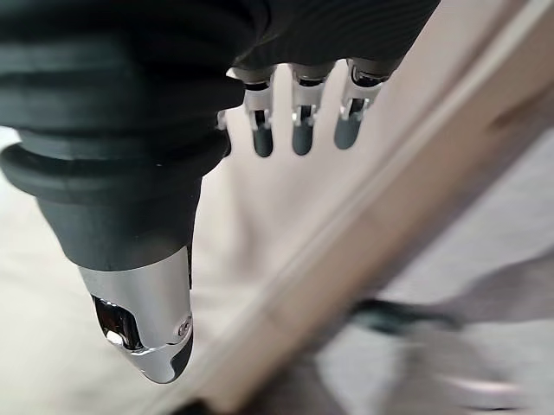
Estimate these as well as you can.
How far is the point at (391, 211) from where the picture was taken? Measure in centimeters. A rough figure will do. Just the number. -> 40
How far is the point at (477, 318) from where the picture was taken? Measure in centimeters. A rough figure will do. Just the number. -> 53
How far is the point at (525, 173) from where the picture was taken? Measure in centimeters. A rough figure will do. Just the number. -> 54
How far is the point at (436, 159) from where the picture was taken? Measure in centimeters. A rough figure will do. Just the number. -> 39
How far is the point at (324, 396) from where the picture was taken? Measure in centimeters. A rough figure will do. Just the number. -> 61
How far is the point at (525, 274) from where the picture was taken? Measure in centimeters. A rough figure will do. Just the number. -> 51
